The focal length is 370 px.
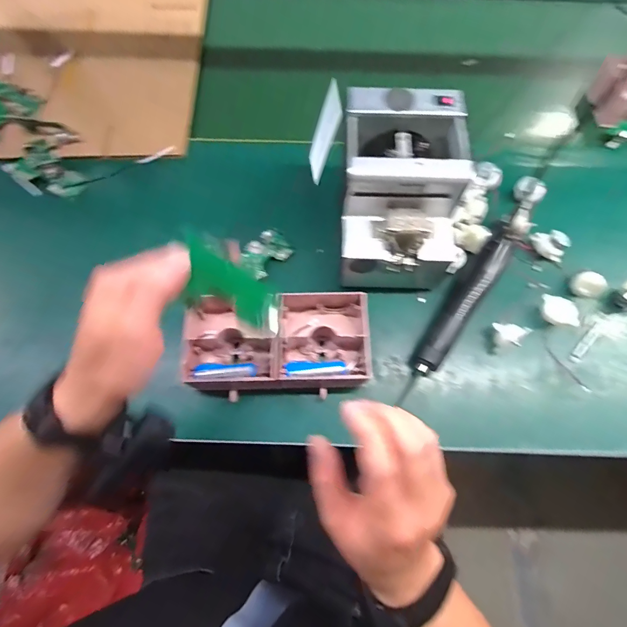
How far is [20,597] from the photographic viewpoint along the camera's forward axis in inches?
32.70

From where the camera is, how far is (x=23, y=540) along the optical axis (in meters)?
0.32

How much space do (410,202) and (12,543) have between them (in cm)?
49.4

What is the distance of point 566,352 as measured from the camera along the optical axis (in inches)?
17.65

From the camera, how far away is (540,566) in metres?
0.98

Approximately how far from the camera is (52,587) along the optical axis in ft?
2.75

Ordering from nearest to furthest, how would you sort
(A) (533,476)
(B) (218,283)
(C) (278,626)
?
(B) (218,283), (C) (278,626), (A) (533,476)

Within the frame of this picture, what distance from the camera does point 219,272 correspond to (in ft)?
0.85

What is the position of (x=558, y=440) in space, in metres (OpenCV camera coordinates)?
(0.279, 0.145, 0.420)

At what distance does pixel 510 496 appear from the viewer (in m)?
1.00

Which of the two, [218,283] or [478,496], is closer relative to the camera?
[218,283]

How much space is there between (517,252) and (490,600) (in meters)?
0.97

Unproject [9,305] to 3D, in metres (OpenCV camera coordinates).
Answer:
(-0.541, -0.015, 0.658)

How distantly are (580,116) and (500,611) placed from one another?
115.8 centimetres

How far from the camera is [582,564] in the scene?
0.94 m

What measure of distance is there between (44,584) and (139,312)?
1.01m

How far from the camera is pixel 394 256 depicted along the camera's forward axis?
41.0 centimetres

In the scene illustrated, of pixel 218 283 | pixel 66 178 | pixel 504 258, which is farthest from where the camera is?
pixel 66 178

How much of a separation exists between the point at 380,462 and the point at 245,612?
284 mm

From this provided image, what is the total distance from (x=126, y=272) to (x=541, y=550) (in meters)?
1.24

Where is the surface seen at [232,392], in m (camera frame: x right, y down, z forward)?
(-0.091, 0.090, 0.419)

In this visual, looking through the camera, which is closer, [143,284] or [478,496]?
[143,284]

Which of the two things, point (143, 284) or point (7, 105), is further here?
point (7, 105)
